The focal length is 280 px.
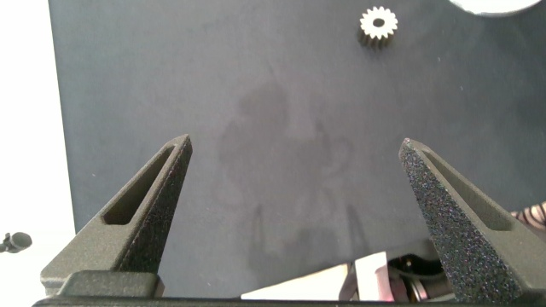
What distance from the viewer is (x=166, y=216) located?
9.5cm

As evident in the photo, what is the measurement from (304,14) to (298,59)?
6.6cm

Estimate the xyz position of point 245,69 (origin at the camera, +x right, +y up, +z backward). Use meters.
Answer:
(-0.036, 0.110, -0.363)

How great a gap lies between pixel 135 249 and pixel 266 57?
329 mm

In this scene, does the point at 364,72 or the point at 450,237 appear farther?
the point at 364,72

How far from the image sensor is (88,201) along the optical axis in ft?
1.13

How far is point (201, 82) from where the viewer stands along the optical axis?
0.36 m

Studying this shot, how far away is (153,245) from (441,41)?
39.5 cm

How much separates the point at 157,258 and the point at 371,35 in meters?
0.33

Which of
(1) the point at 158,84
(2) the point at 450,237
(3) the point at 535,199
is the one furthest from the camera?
(1) the point at 158,84

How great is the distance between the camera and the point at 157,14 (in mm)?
395

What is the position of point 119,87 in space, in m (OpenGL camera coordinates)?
(-0.210, 0.090, -0.375)

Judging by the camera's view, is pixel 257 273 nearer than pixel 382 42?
Yes

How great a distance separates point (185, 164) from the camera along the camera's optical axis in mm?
115

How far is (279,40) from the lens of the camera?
0.37 metres

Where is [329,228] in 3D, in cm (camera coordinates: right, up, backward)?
(6.4, -8.4, -31.0)

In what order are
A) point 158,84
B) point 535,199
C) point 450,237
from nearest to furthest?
point 450,237 → point 535,199 → point 158,84

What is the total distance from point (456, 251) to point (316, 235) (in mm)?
233

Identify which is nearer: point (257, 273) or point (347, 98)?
point (257, 273)

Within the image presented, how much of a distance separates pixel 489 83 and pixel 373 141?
0.16 m

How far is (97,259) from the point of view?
0.07 metres

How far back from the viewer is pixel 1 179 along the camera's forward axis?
0.36 metres

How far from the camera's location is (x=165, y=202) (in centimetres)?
9.4
